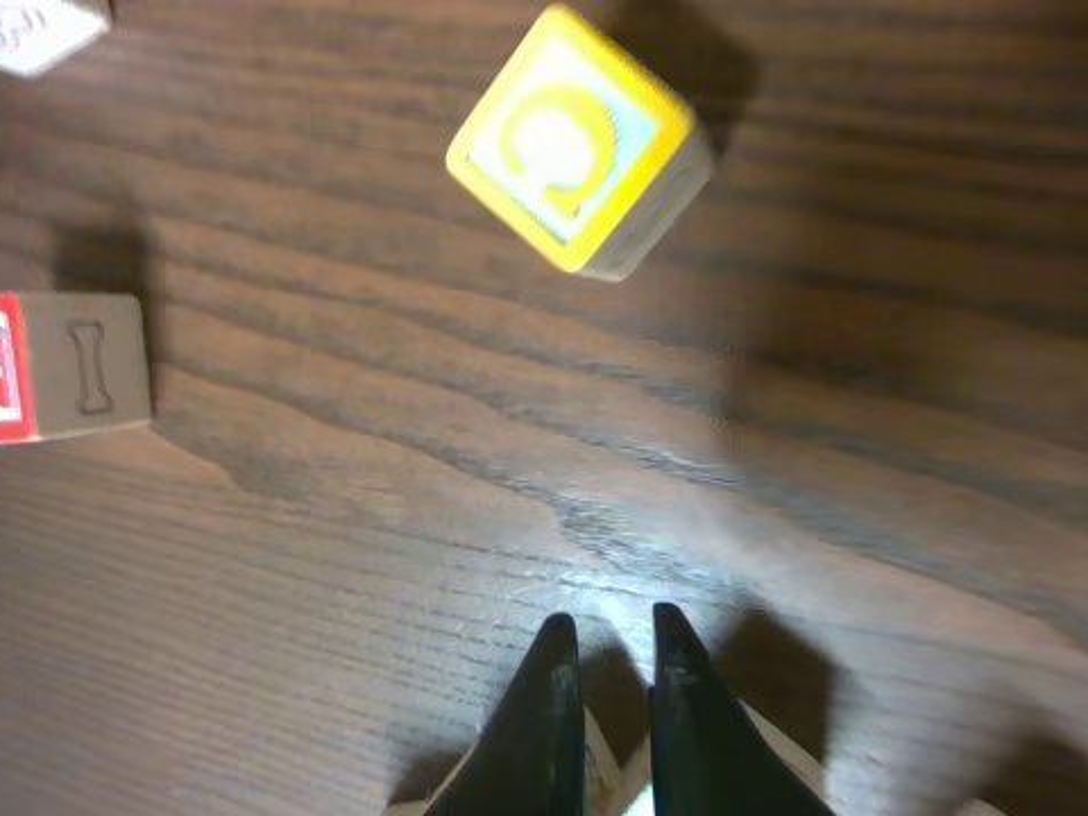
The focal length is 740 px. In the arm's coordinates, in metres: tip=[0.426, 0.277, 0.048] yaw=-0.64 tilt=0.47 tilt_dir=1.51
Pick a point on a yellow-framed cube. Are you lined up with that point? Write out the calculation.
Yellow-framed cube: pixel (579, 148)
Spot straight below the gripper: (665, 571)
Gap right in the picture ≈ -0.007 m
Gap up in the picture ≈ 0.073 m
Picture right, in the arm's axes = (cos(yaw), sin(yaw)) = (cos(-0.64), sin(-0.64)) = (0.802, -0.597)
Picture up, in the arm's axes = (-sin(yaw), cos(yaw)) = (0.597, 0.802)
Move = gap right · picture right + gap up · picture up = -0.007 · (0.802, -0.597) + 0.073 · (0.597, 0.802) = (0.038, 0.063) m
New position = tip + move = (0.426, 0.277) + (0.038, 0.063) = (0.464, 0.340) m
Length of the move = √(0.038² + 0.063²) = 0.074 m
Lined up (within 0.02 m)? 0.074 ≥ 0.02, so no
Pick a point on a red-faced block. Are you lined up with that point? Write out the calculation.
Red-faced block: pixel (35, 359)
Spot straight below the gripper: (665, 571)
Gap right in the picture ≈ -0.122 m
Gap up in the picture ≈ 0.042 m
Picture right, in the arm's axes = (cos(yaw), sin(yaw)) = (cos(-0.64), sin(-0.64)) = (0.802, -0.597)
Picture up, in the arm's axes = (-sin(yaw), cos(yaw)) = (0.597, 0.802)
Move = gap right · picture right + gap up · picture up = -0.122 · (0.802, -0.597) + 0.042 · (0.597, 0.802) = (-0.073, 0.107) m
New position = tip + move = (0.426, 0.277) + (-0.073, 0.107) = (0.353, 0.384) m
Length of the move = √((-0.073)² + 0.107²) = 0.130 m
Lined up (within 0.02 m)? 0.130 ≥ 0.02, so no
